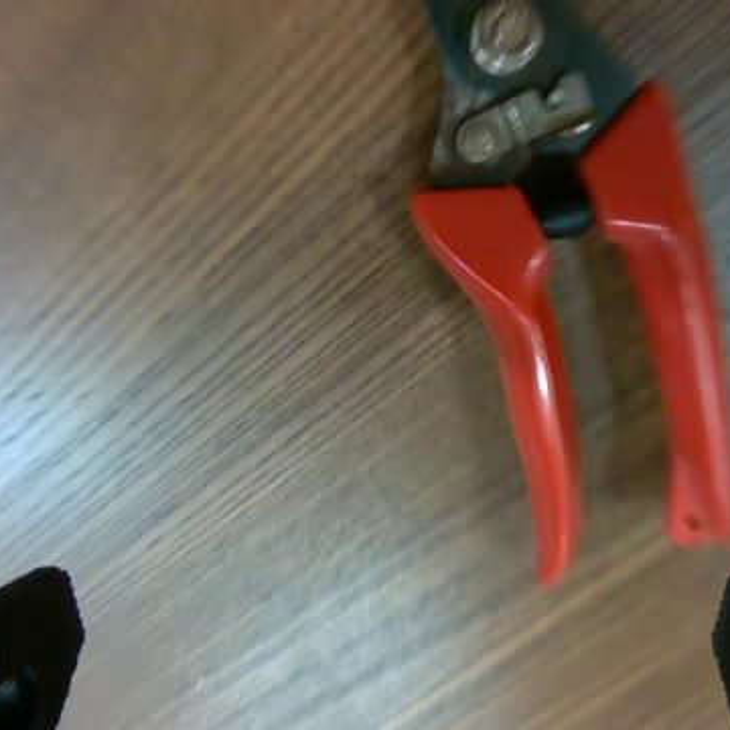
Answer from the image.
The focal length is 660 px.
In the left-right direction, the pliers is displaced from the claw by three centimetres right.
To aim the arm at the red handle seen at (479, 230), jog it two centimetres right and four centimetres up.
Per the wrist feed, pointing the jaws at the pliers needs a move up.
